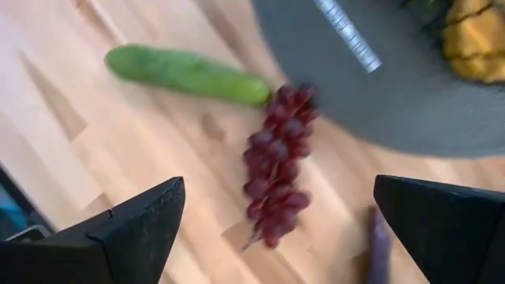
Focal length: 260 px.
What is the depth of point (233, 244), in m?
0.291
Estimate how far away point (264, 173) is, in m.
0.238
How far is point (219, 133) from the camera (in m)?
0.273
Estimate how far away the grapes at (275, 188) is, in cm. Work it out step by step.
True span ≈ 15.7 cm
Edge pixels: (271, 248), (284, 85)
Apparent span = √((284 − 271)² + (248 − 85)²) = 164 px
Depth = focal length × true span / apparent span = 260 × 15.7 / 164 = 24.9 cm
